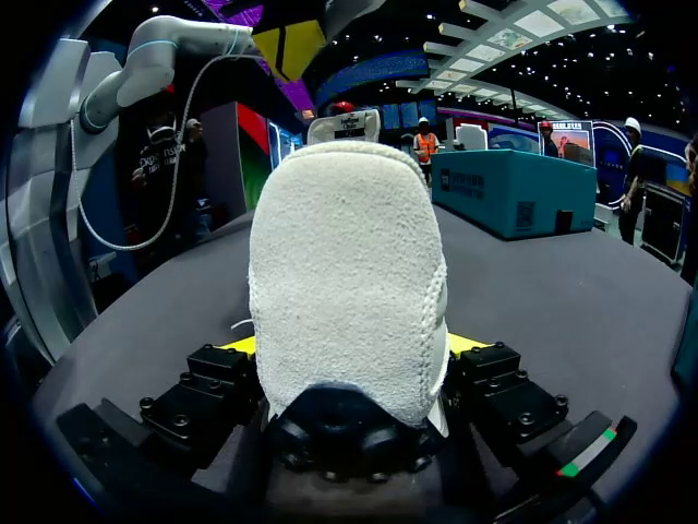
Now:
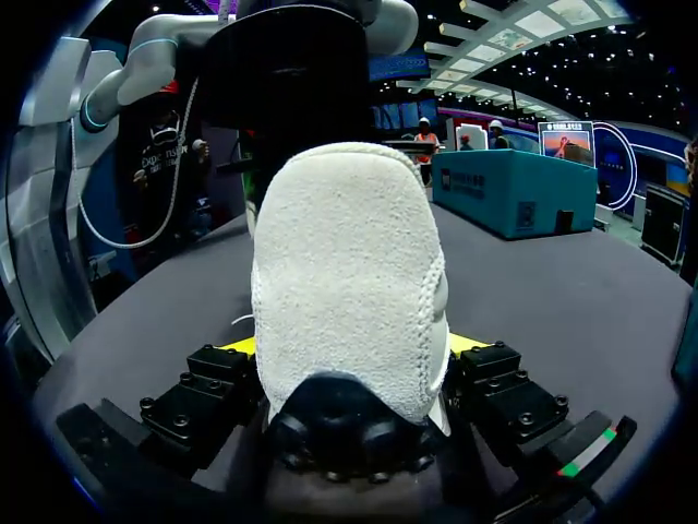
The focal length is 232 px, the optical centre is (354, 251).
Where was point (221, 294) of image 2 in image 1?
[222, 294]
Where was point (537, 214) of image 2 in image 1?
[536, 214]
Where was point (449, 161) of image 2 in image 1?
[449, 161]
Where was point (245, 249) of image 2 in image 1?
[243, 249]
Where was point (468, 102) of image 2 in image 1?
[468, 101]
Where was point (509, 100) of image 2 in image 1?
[509, 100]
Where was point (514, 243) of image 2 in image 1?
[513, 243]
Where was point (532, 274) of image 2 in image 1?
[531, 274]
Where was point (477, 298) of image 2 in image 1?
[475, 298]
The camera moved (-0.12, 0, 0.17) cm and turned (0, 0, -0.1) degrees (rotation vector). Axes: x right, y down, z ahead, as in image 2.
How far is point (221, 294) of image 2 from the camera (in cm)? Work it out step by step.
Match in image 1: (222, 294)
Lens distortion: too large to triangulate
Depth by eye ≈ 23.2 cm
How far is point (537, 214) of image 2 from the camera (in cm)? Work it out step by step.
Match in image 1: (536, 214)
Lens distortion: too large to triangulate
Depth by eye ≈ 29.0 cm
